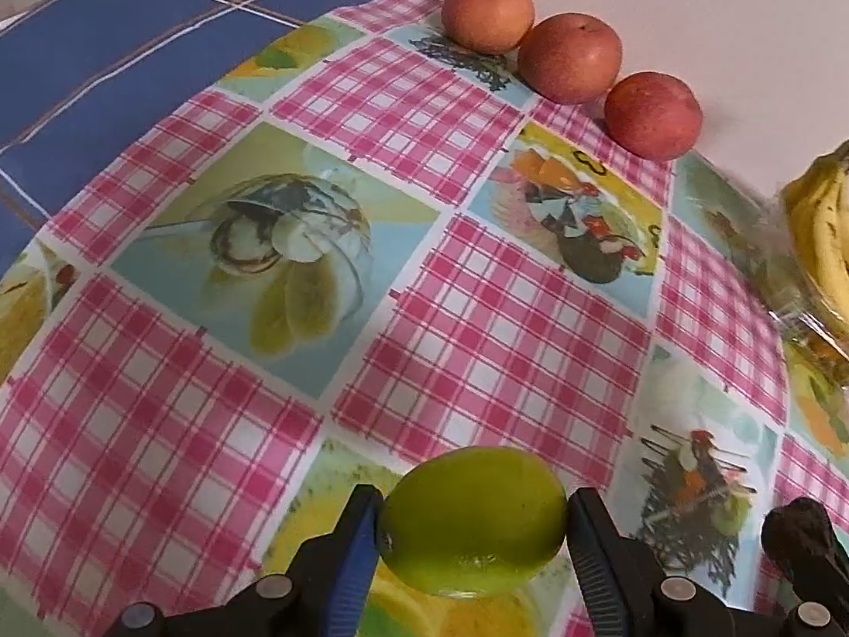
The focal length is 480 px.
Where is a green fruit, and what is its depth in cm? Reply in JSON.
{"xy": [472, 520], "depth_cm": 9.8}
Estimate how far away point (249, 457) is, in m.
0.154
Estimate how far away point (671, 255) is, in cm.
28.1
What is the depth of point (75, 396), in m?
0.133
